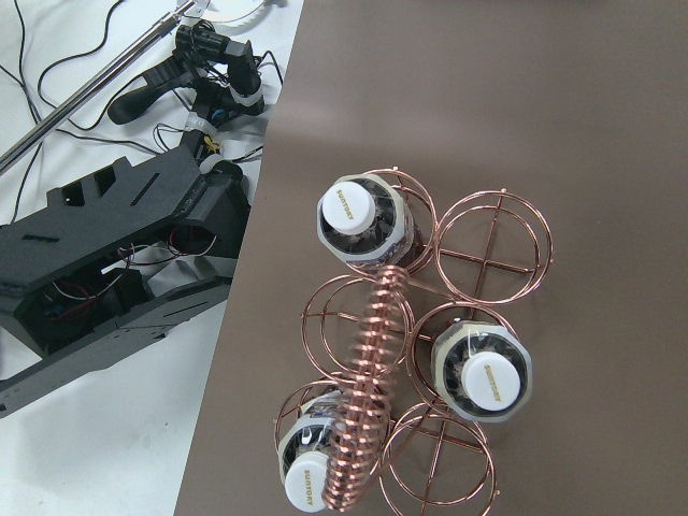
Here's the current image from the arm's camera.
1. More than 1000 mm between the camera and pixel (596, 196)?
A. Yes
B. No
B. No
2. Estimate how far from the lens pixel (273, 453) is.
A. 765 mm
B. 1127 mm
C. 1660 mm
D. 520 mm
D. 520 mm
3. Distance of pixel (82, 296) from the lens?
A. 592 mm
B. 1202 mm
A. 592 mm
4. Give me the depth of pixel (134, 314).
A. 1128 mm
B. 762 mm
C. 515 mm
C. 515 mm
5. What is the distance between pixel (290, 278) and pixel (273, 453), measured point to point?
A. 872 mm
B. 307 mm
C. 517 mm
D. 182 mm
D. 182 mm
